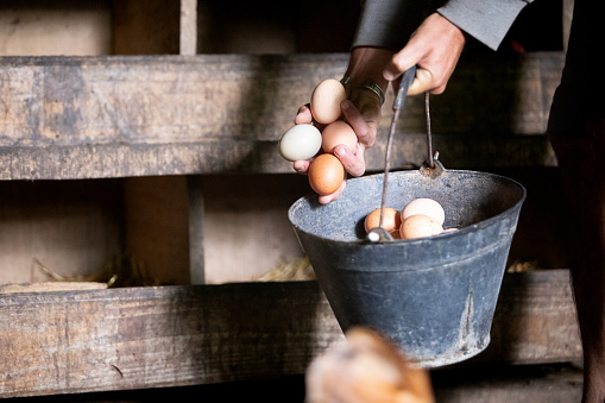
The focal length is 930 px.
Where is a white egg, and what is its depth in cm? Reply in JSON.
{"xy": [300, 143], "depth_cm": 121.0}
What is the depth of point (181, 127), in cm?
148.0
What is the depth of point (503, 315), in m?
1.527
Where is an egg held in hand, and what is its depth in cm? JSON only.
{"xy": [327, 101], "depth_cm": 123.1}
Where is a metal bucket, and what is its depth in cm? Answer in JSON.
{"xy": [416, 270], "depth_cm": 104.0}
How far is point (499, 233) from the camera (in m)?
1.069
